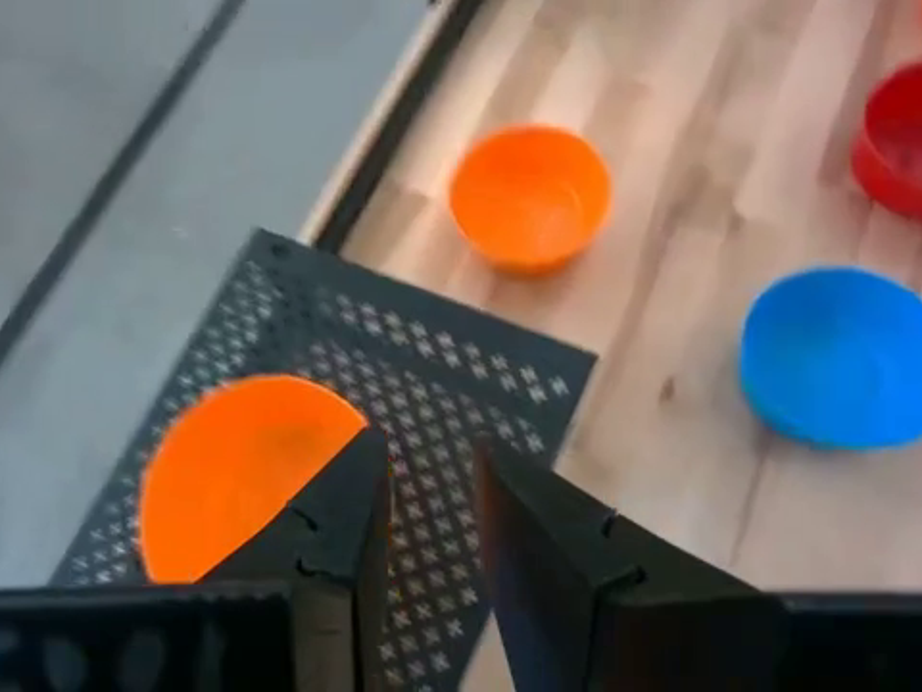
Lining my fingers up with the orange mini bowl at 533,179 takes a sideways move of 11 cm right.
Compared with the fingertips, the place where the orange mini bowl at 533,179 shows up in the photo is higher.
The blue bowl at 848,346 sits 44 cm from the gripper's fingertips.
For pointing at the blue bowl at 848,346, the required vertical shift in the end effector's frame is down.
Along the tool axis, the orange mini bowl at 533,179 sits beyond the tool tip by 42 cm.
